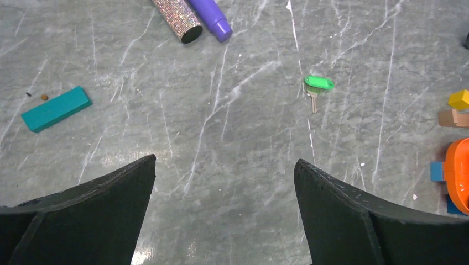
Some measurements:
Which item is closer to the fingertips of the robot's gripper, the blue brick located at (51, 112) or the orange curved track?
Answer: the blue brick
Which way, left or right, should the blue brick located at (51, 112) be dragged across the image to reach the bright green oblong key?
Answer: right
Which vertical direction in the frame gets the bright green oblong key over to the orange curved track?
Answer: down
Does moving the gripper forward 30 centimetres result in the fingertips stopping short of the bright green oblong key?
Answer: no
